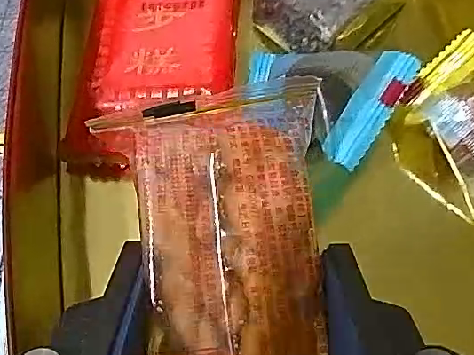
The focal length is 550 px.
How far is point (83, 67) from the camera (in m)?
0.18
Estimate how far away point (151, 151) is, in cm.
11.3
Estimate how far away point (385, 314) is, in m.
0.09
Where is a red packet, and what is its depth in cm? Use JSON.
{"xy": [165, 14], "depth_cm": 18.6}
